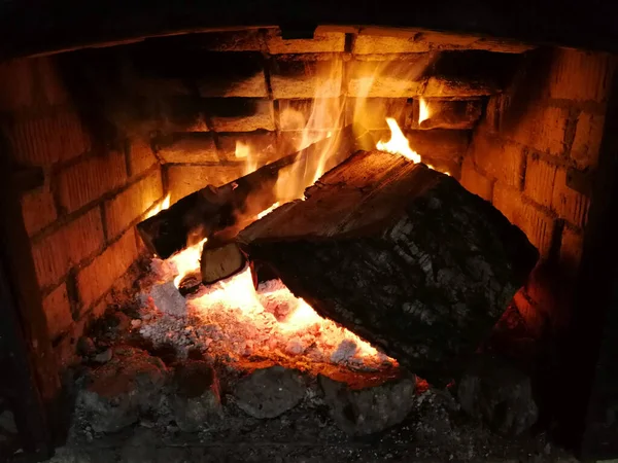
### Where along the depth axis is the large log at (397, 258), counting from the camera?
Options: 1.063m | 2.047m | 3.943m | 0.552m
1.063m

